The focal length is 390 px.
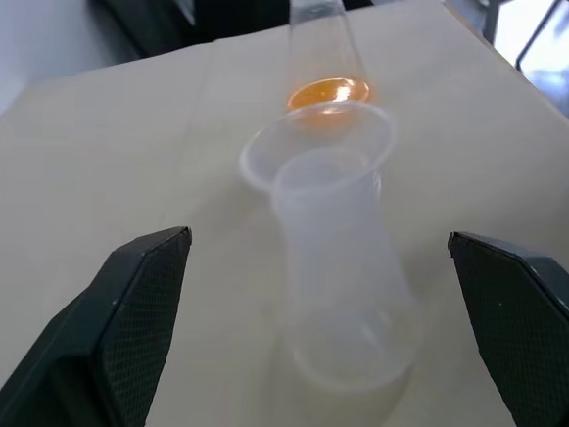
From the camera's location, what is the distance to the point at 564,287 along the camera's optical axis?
6.4cm

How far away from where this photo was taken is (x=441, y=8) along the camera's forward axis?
22.27 inches

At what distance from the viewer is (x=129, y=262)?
0.234 ft

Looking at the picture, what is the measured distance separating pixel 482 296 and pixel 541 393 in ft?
0.08

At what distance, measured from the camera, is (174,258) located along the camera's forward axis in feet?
0.29

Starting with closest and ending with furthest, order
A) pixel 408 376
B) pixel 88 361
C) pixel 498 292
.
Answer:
pixel 88 361 → pixel 498 292 → pixel 408 376

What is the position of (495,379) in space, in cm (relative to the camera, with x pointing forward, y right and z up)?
(7.8, 4.4, -3.5)

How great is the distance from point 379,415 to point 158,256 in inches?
6.24

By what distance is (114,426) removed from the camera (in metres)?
0.06

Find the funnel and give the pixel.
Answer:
(319, 144)

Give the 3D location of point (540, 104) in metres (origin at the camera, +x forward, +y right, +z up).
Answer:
(0.371, 0.251, 0.108)

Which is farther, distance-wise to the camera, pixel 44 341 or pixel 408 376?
pixel 408 376

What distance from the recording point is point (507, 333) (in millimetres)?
73

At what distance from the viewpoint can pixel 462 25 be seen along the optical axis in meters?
0.52

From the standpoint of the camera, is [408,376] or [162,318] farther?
[408,376]

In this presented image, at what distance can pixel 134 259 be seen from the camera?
72mm

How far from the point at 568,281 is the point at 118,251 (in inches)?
3.29
